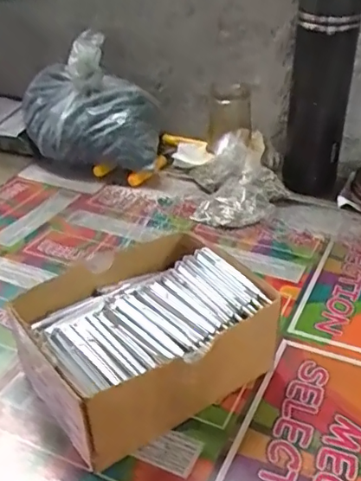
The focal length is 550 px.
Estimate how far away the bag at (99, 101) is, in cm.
67.8
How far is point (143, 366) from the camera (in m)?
0.367
